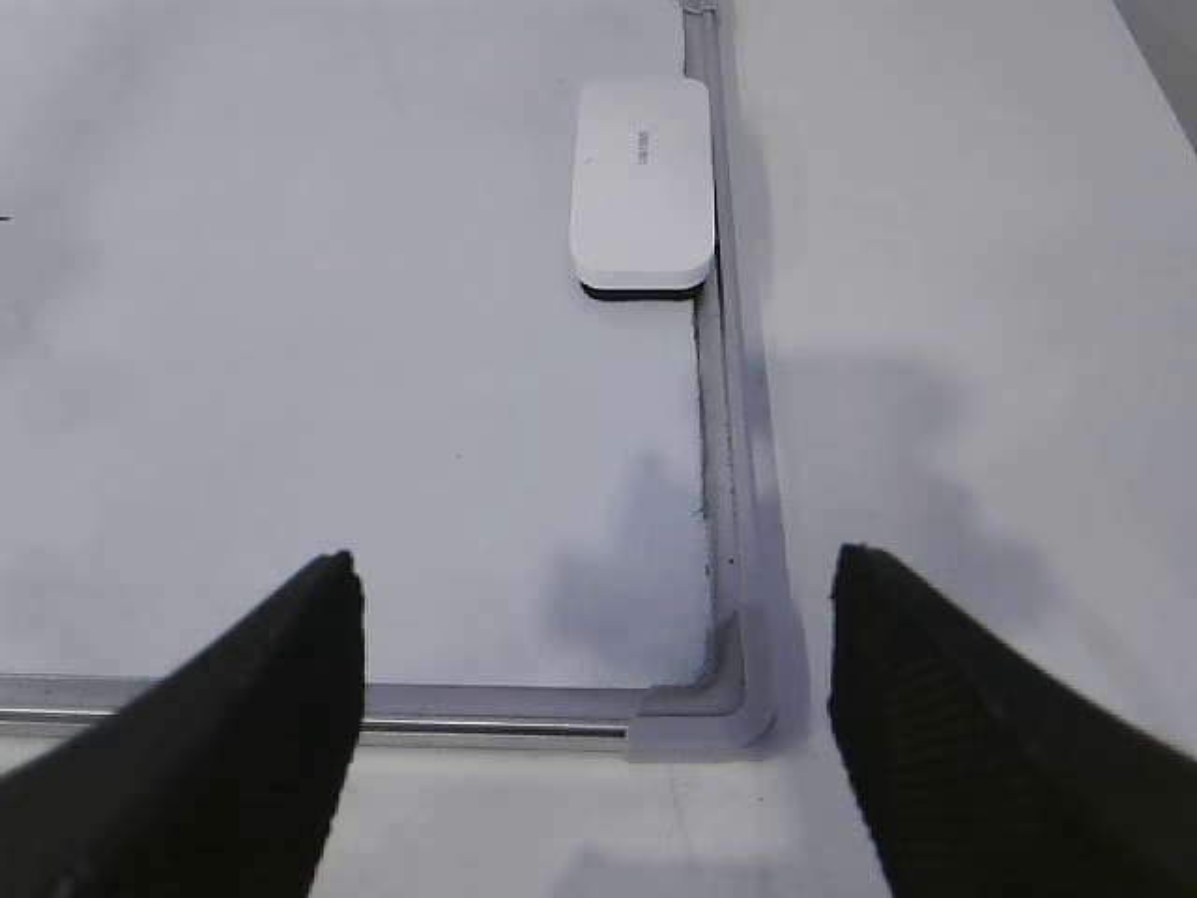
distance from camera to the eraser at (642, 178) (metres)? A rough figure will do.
0.40 m.
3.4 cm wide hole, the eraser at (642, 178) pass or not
No.
